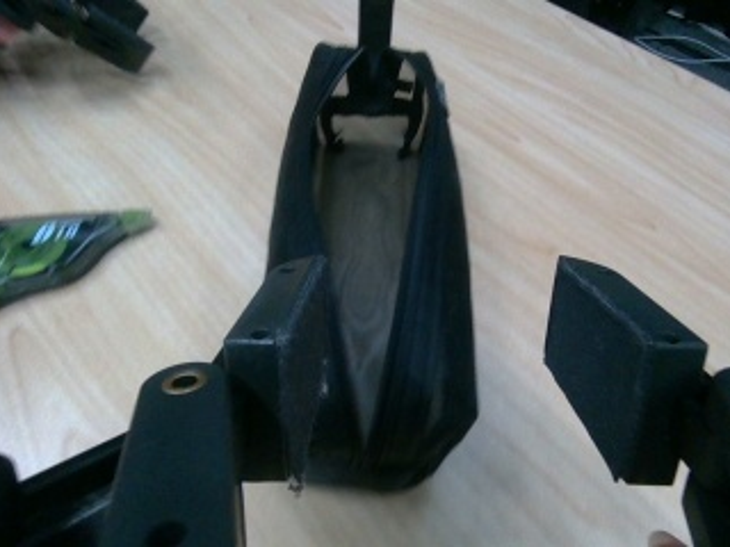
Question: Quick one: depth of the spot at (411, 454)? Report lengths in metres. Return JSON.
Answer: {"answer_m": 0.142}

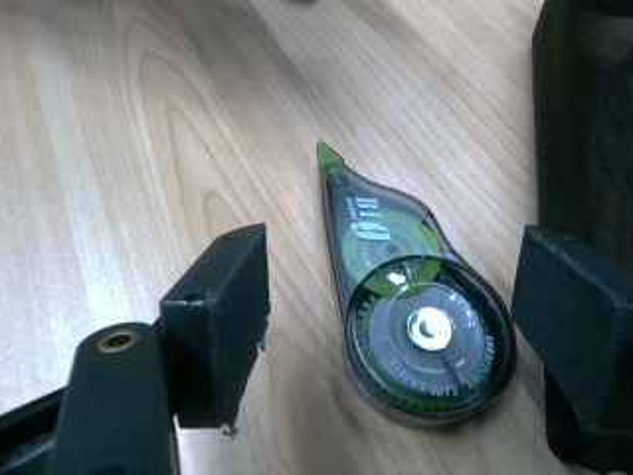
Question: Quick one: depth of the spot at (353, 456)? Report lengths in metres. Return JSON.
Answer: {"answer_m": 0.114}

